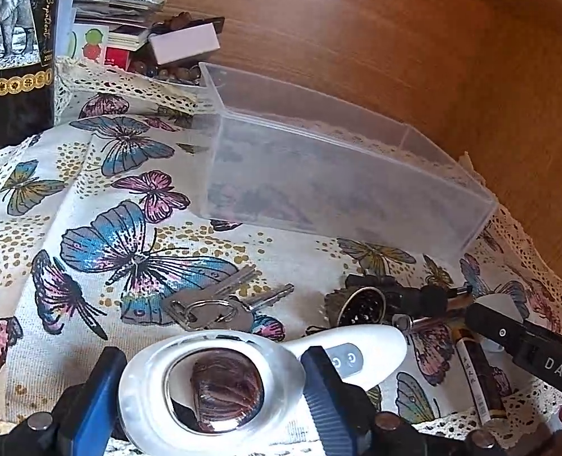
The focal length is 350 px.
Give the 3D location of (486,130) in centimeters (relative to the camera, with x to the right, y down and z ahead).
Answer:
(34.2, -16.4, 47.7)

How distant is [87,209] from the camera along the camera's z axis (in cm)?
18.2

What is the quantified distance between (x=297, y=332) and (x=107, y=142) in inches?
8.06

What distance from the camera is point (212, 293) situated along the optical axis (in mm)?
168

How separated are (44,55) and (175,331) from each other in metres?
0.242

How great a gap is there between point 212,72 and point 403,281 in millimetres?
245

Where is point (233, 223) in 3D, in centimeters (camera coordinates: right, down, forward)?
(-3.1, -0.3, 22.3)

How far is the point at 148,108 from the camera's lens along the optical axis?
0.310 meters

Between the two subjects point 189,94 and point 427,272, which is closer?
point 427,272

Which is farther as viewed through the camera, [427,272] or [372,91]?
[372,91]

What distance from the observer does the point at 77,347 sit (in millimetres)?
114

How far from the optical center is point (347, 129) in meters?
0.375

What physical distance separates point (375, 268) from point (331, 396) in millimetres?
167

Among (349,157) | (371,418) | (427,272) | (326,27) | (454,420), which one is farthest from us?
(326,27)

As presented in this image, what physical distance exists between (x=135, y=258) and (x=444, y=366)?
195 mm

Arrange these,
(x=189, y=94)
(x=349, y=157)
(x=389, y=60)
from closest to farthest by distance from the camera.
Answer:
1. (x=349, y=157)
2. (x=189, y=94)
3. (x=389, y=60)

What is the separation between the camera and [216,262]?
189 millimetres

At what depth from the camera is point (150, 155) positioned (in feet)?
0.815

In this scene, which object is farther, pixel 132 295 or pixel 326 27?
pixel 326 27

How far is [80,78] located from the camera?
0.270 meters

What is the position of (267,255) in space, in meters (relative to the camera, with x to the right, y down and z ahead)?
(-0.008, 0.016, 0.209)

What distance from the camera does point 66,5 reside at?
0.702 feet

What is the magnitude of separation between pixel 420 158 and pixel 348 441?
353mm
